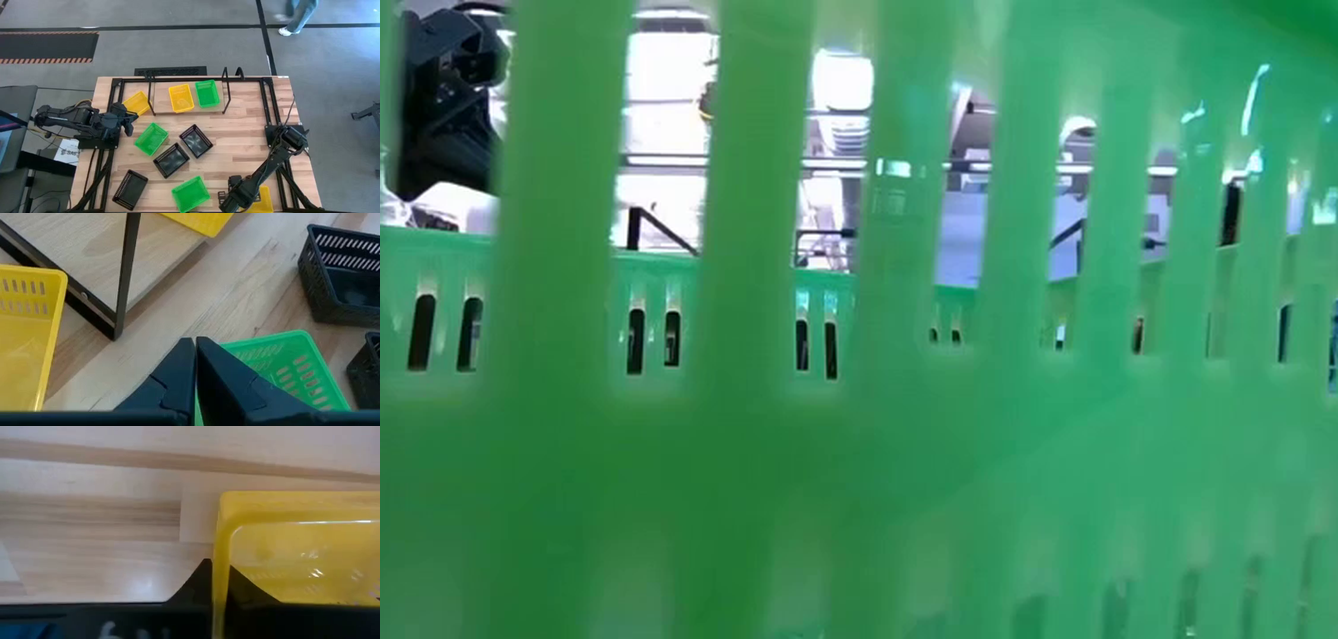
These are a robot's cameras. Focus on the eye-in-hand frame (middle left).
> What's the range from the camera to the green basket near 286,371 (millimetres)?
Approximately 287 mm.
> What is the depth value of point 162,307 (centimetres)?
31.0 cm, roughly.
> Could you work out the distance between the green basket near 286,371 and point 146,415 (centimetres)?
About 27.0 cm apart.
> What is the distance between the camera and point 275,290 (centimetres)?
The camera is 36.3 cm from point 275,290.
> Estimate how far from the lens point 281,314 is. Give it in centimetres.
Somewhere near 34.7 cm.
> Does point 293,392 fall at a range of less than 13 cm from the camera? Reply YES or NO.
NO
